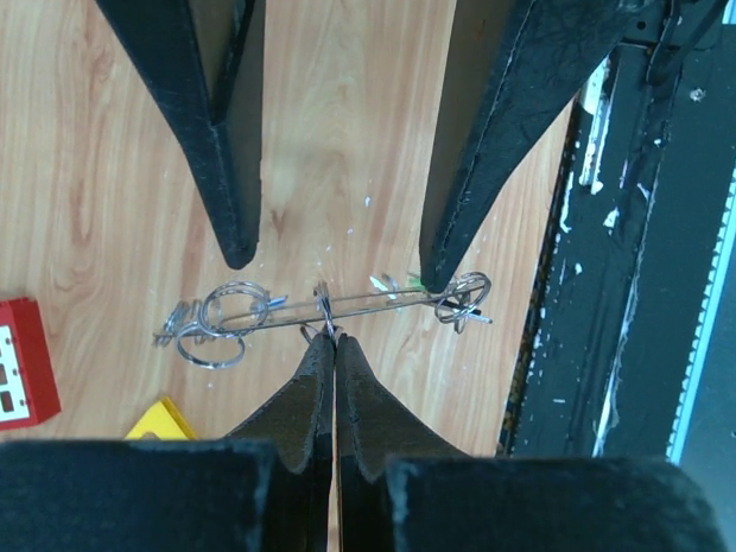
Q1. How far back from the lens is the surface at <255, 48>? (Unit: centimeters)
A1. roughly 11.0 cm

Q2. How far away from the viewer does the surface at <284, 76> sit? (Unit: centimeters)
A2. roughly 38.9 cm

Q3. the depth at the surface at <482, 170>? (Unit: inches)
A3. roughly 3.8 in

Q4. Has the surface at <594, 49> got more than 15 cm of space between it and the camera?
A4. no

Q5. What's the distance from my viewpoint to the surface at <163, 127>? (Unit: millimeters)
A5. roughly 392 mm

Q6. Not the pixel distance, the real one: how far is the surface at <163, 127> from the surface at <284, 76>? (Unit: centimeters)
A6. roughly 10.2 cm

